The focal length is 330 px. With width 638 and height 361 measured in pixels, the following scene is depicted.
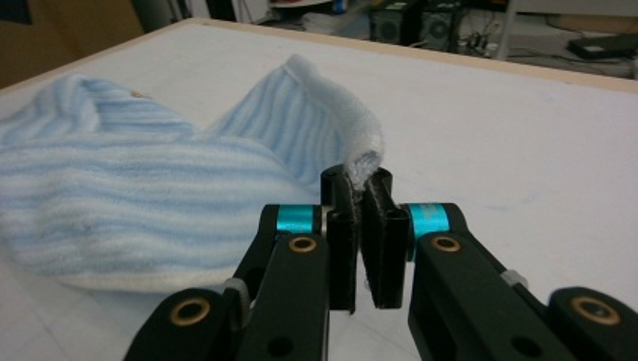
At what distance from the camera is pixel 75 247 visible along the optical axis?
194 millimetres

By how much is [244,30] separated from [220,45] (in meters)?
0.065

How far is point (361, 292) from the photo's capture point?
17.6 cm

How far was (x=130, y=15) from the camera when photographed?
1.454m

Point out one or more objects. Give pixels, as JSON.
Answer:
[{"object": "towel", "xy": [249, 151]}]

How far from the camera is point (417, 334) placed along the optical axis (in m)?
0.072

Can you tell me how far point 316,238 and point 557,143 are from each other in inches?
10.25

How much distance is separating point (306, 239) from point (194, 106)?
325 mm

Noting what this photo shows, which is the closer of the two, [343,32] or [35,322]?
[35,322]

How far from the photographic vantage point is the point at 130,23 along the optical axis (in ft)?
4.803

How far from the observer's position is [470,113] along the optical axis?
0.955ft

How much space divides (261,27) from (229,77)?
18.6 cm

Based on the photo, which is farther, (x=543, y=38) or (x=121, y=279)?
(x=543, y=38)

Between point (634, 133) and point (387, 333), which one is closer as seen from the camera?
point (387, 333)

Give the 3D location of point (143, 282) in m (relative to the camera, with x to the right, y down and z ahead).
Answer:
(-0.098, 0.057, 0.181)

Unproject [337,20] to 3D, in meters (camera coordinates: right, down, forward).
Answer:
(0.133, -1.111, 2.268)

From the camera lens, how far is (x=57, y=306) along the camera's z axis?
0.611 feet

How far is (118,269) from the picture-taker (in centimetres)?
18.5
